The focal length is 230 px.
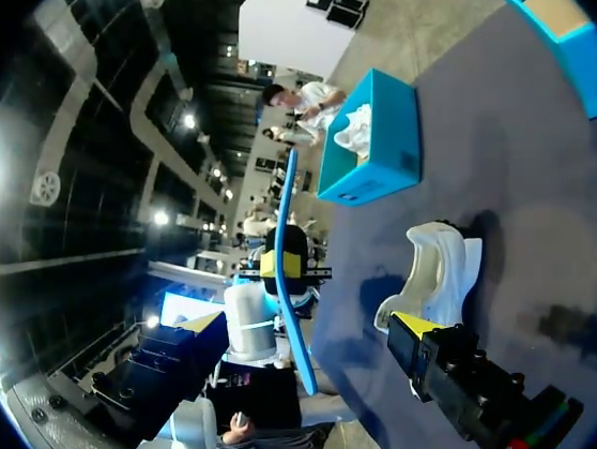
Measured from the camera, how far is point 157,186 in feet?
18.601

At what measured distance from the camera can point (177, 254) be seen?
6.630 metres

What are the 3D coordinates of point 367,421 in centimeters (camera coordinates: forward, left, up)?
(39.3, -17.1, -50.6)

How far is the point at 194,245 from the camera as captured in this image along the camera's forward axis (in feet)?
22.719

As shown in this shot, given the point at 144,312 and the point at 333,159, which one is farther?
the point at 144,312

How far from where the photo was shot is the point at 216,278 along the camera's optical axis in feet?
20.104

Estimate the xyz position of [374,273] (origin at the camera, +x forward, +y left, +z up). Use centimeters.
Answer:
(57.7, -20.7, -13.3)

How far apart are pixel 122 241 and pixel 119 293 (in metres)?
1.391

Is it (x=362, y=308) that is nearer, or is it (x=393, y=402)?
(x=393, y=402)

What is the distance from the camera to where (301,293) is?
0.342 m

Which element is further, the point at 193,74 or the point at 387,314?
the point at 193,74

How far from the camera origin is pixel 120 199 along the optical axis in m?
4.240

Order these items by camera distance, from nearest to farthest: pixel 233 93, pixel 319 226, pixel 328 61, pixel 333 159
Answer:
pixel 333 159 → pixel 319 226 → pixel 328 61 → pixel 233 93

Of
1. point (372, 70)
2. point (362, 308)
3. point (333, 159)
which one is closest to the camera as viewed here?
point (372, 70)

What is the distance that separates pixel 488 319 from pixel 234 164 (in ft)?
26.683

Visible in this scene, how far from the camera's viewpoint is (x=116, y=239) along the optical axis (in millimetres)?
4271

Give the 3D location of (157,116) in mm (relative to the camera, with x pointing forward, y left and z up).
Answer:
(4735, 3841, 2957)

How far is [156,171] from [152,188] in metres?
0.476

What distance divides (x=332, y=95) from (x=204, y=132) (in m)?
7.226

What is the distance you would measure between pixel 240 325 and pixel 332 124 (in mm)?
728

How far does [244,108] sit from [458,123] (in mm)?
7846

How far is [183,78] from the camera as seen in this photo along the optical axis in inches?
198.66

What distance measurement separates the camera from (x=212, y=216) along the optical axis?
7391 millimetres
